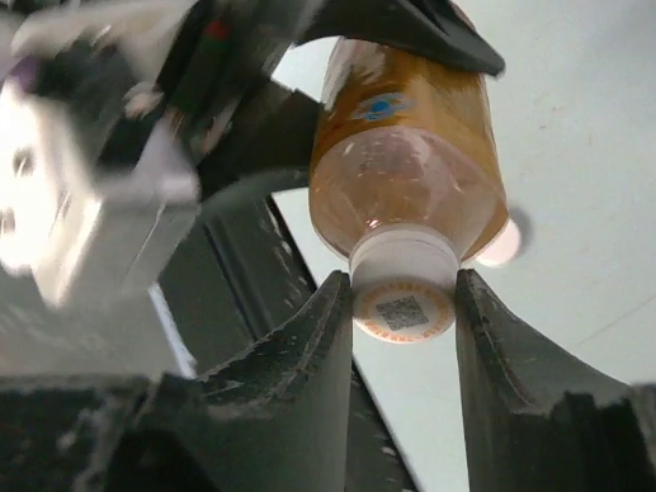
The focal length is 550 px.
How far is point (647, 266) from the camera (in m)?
0.39
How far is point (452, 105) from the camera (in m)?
0.18
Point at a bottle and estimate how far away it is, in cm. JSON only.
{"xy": [409, 209], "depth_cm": 15.5}
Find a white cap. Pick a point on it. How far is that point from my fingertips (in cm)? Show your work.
Where the fingertips would meet: pixel (405, 279), depth ≈ 14.9 cm
White cap: pixel (405, 260), depth ≈ 14.0 cm
Ahead = object depth − fingertip depth = 14.0 − 14.9 = -0.9 cm
Right of the fingertips ≈ 0.0 cm
Down from the fingertips ≈ -0.6 cm
Total distance = √(ahead² + right² + down²) = √((-0.9)² + 0.0² + (-0.6)²) = 1.1 cm
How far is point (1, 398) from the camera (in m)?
0.03
